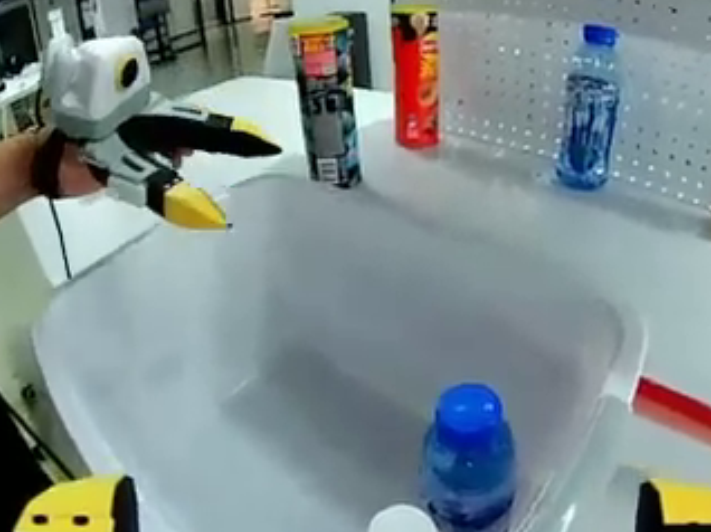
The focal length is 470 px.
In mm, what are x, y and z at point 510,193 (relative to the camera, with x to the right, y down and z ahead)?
(189, -89, 550)

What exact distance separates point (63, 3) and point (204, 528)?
721.6cm

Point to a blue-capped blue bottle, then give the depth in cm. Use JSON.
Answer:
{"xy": [468, 475], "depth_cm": 26.5}

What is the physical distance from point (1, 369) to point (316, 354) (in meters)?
1.932

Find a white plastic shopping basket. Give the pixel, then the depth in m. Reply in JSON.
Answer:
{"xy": [247, 358], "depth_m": 0.547}

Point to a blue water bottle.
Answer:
[589, 108]

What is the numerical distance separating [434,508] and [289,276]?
0.986 feet

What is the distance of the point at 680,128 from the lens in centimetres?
48.4

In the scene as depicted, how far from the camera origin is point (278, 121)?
1.367 meters

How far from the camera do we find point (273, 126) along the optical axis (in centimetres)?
134.0

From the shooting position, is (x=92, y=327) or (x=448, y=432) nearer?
(x=448, y=432)

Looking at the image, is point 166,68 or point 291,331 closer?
point 291,331

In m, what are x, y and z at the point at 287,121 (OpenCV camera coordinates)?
(-0.208, -0.431, 1.359)

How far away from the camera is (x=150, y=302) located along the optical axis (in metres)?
0.433

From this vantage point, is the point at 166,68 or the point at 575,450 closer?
the point at 575,450

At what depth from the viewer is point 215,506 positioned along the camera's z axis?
420mm

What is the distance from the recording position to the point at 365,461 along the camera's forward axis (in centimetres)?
45.4

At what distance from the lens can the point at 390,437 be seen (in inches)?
18.61

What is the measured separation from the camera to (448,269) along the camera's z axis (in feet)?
1.255

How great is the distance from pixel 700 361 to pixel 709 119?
1.122ft
